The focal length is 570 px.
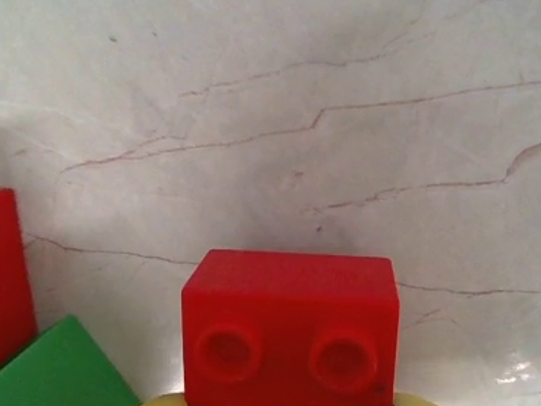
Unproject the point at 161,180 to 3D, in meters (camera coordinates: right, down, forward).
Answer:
(-0.021, -0.004, 0.108)

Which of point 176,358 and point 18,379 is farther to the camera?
point 176,358

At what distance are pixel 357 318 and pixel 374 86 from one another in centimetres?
4.1

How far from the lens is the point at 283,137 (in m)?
0.103

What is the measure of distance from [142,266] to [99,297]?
0.039 feet

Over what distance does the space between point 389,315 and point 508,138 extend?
40mm

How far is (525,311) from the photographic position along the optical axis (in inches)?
4.09

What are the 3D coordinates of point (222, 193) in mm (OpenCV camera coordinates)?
(-9, -2, 107)

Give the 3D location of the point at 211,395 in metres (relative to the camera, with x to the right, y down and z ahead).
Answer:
(-0.009, 0.029, 0.087)

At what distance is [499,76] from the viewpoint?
9.6cm

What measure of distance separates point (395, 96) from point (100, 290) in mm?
68

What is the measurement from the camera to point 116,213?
11.1cm

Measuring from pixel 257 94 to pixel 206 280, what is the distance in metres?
0.035

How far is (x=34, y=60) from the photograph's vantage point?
0.107 metres

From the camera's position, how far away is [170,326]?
11.4 centimetres

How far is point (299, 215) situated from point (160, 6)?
45mm

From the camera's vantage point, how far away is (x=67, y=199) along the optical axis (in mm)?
112

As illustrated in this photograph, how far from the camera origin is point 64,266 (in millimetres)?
114

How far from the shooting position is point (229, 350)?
0.085m
